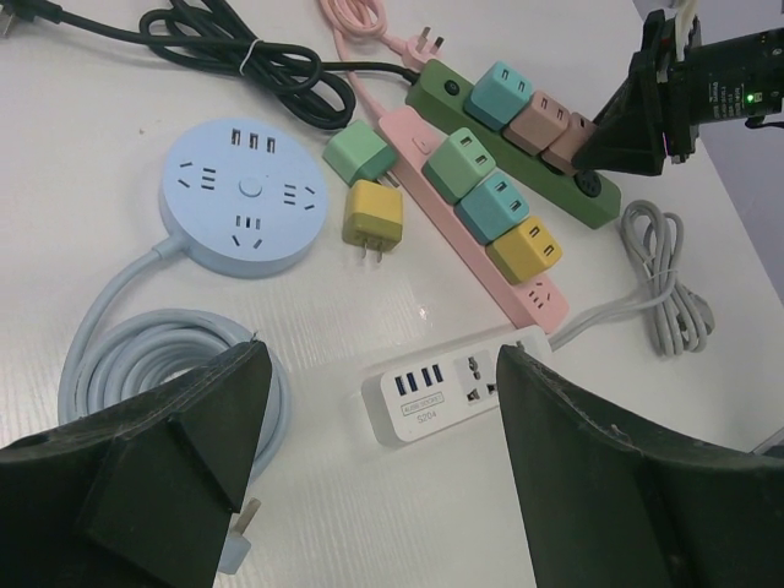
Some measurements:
Q: Sweeping the pink power strip at [532, 303] farther from the teal plug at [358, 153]: fingers go on which side of the pink power strip at [532, 303], right or left, in the camera view?
A: left
Q: Zoomed in at the bottom of this image and scrolling up, which of the white power strip at [429, 395] or the teal plug comes into view first?
A: the white power strip
Q: To pan the camera from the pink power strip at [532, 303] toward the teal plug, which way should it turn, right or left?
A: left
Q: If a waterline drawn on the image rose steadily from its bottom edge, which of the teal plug or the pink power strip at [532, 303] would it reach last?
A: the teal plug
